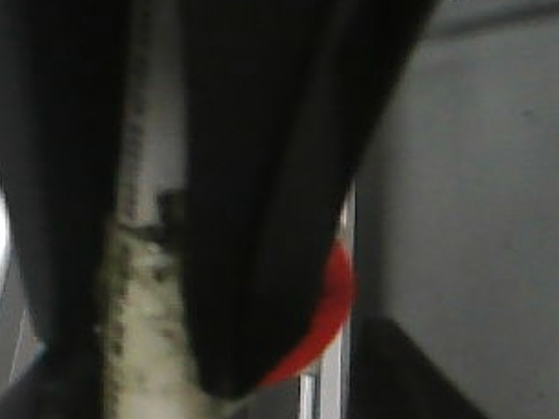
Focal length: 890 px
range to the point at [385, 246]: 116.5 cm.
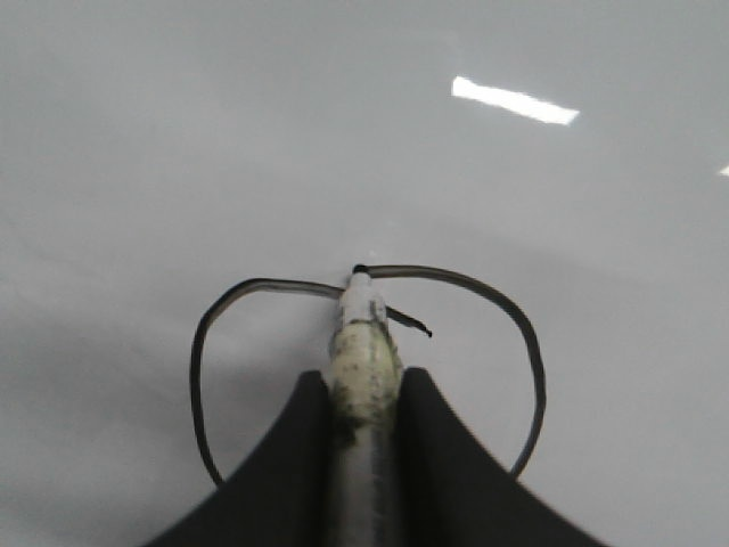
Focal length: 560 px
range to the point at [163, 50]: 16.4 cm.
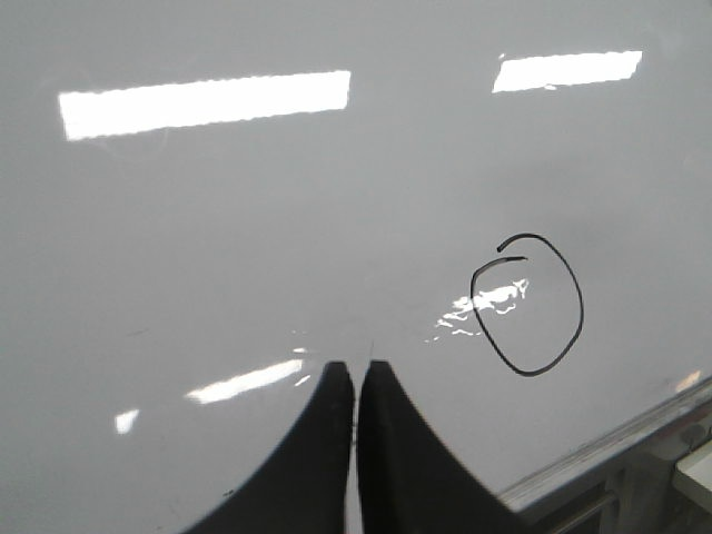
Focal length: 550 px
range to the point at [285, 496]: 6.8 cm.
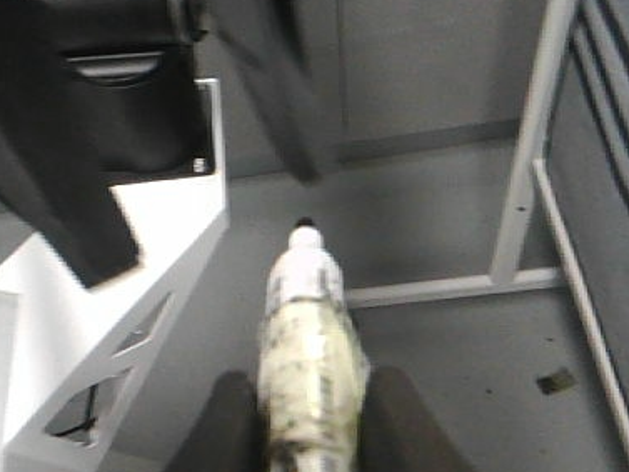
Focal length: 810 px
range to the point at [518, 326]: 125.2 cm.
